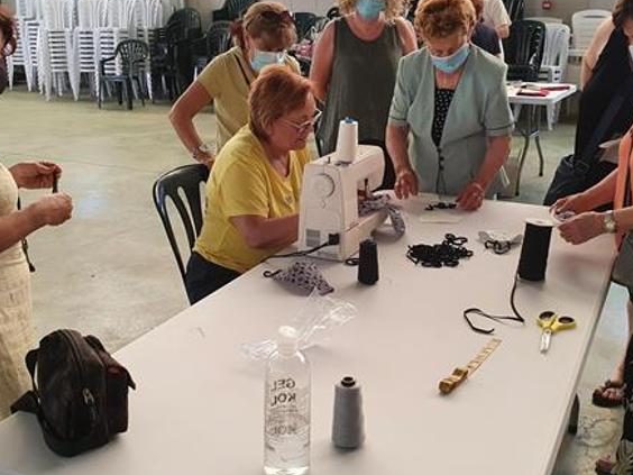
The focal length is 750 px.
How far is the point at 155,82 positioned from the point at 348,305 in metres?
8.94

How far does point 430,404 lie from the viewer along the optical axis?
4.38ft

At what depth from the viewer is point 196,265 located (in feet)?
7.19

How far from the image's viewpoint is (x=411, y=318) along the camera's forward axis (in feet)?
5.53

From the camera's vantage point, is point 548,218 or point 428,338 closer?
point 428,338

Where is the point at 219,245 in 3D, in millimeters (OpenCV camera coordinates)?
(-276, 22, 2136)

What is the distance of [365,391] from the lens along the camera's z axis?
4.52 ft

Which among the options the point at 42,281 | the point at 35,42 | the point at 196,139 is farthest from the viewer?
the point at 35,42

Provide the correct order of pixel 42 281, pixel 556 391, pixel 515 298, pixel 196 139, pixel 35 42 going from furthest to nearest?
pixel 35 42 > pixel 42 281 > pixel 196 139 > pixel 515 298 > pixel 556 391

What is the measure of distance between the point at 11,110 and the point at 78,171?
3.64 meters

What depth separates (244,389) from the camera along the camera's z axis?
1.38 m

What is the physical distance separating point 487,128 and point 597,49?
1.80ft

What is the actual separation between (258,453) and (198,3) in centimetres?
1007

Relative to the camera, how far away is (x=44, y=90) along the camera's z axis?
1054 centimetres

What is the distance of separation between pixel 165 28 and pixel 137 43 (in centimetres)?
61

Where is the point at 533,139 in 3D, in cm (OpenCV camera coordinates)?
(206, -93, 715)

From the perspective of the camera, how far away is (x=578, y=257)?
6.81 feet

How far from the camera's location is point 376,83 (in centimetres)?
318

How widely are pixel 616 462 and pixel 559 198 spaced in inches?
40.7

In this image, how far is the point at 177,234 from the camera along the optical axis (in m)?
4.82

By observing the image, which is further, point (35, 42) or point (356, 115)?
point (35, 42)

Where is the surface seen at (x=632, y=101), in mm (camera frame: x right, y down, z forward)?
(1093, -470, 2607)

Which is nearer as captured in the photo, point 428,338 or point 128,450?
point 128,450
